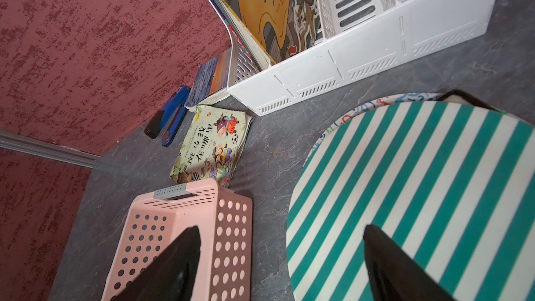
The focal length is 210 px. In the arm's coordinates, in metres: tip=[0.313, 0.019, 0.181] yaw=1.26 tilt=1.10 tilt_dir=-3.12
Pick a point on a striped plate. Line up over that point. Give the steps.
Striped plate: at (460, 178)
Going straight down, the gripper lands at: (363, 247)
Gap right in the image ≈ 0.091 m
Gap up in the image ≈ 0.049 m
Image right, in the arm's axes = (cos(yaw), sin(yaw)) = (cos(1.26), sin(1.26)) = (0.306, 0.952)
Image up, in the arm's axes = (-sin(yaw), cos(yaw)) = (-0.952, 0.306)
Move = gap right × image right + gap up × image up = 0.091 × (0.306, 0.952) + 0.049 × (-0.952, 0.306) = (-0.019, 0.102) m
Target = tip + move = (0.313, 0.019) + (-0.019, 0.102) = (0.294, 0.121) m
Length of the move = √((-0.019)² + 0.102²) = 0.104 m
Lined up before the move (within 0.02 m)? 0.104 ≥ 0.02, so no
